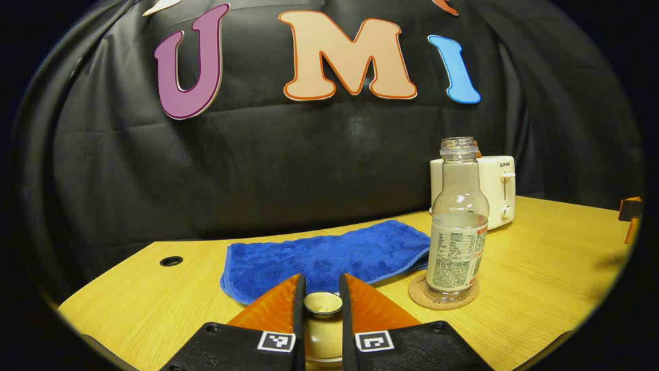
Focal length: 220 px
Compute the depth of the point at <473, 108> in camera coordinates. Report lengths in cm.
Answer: approximately 54 cm
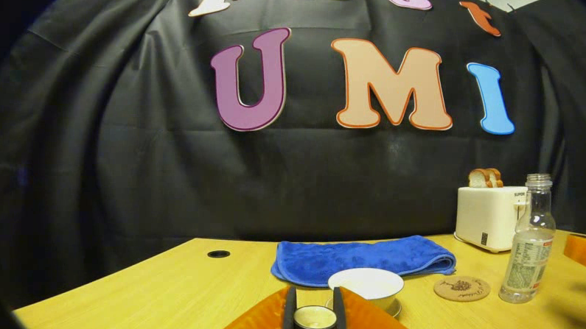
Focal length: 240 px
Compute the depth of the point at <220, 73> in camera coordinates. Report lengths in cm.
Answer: approximately 64 cm
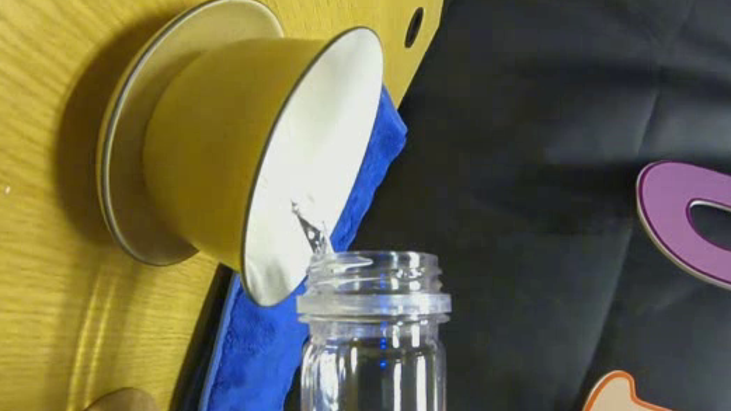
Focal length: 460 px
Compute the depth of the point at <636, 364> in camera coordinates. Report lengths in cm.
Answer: approximately 42 cm
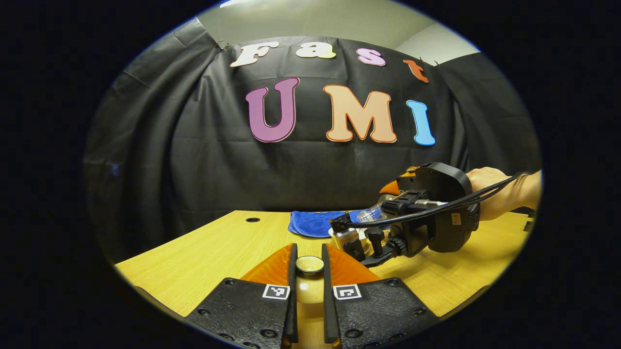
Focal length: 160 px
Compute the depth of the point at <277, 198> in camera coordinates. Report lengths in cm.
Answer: approximately 65 cm
